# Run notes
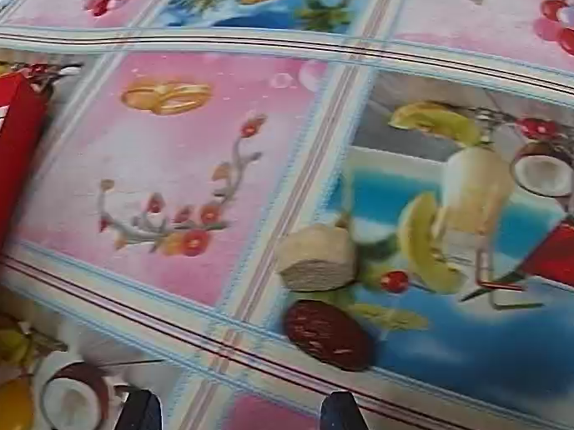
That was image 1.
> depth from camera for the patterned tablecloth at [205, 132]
22.5 cm
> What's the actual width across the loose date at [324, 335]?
1.7 cm
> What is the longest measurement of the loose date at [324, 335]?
3.1 cm
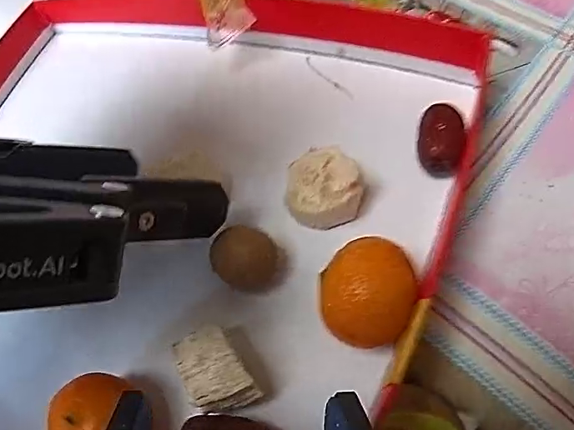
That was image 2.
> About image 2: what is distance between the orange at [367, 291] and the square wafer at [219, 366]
4.7 cm
